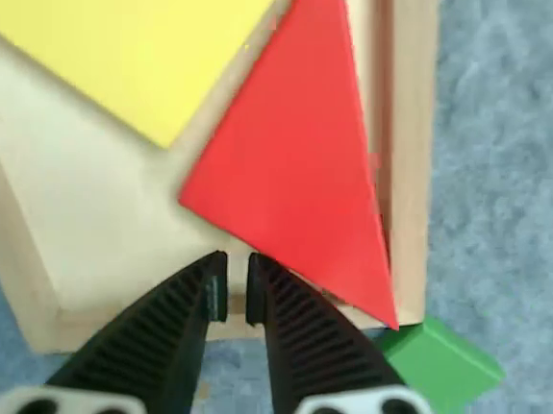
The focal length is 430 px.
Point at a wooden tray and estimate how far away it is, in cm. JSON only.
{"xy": [82, 226], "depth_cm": 12.4}
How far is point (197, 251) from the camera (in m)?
0.125
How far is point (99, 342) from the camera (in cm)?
8.7
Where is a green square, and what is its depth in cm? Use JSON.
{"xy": [436, 361], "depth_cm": 13.2}
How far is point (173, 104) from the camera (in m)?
0.100
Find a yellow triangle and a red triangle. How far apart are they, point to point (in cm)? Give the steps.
Yellow triangle: at (141, 30), depth ≈ 9.3 cm
Red triangle: at (280, 178), depth ≈ 10.7 cm
Gap across the image ≈ 4.4 cm
Depth gap = 10.7 − 9.3 = 1.4 cm
Distance = √(gap across the image² + depth gap²) = √(4.4² + 1.4²) = 4.6 cm
